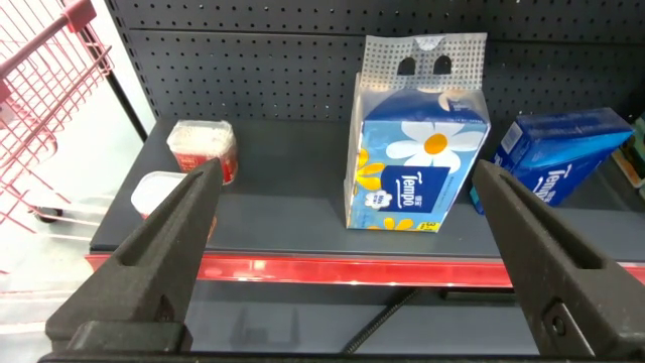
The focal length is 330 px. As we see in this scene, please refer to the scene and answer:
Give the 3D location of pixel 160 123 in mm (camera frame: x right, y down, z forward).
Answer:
(-301, -110, 624)

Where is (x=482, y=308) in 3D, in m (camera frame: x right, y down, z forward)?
(0.400, 0.312, 0.810)

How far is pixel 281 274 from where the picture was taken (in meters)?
0.466

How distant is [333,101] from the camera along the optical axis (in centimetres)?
61.3

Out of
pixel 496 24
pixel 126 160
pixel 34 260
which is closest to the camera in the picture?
pixel 496 24

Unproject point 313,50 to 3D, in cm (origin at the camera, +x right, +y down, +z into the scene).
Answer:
(-1.0, -21.5, 54.2)

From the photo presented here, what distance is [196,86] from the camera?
600 millimetres

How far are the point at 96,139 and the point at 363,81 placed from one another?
4.328 ft

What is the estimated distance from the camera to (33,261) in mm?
1000

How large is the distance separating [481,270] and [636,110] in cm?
46.4

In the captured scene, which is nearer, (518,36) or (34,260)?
(518,36)

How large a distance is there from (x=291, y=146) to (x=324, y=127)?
0.264 feet

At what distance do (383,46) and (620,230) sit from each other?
0.458 metres

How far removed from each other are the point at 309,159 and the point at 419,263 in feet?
0.800

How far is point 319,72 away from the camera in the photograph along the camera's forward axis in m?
0.570

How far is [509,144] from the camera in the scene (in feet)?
1.373

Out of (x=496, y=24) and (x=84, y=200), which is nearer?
(x=496, y=24)

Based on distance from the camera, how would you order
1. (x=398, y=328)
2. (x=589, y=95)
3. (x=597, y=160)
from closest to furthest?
(x=597, y=160), (x=589, y=95), (x=398, y=328)

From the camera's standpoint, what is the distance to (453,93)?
13.63 inches

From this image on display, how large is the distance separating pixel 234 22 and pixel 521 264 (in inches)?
21.07

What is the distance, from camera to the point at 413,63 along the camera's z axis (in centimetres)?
34.4

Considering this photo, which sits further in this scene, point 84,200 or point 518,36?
point 84,200

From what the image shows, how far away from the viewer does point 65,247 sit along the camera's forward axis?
1.028 metres
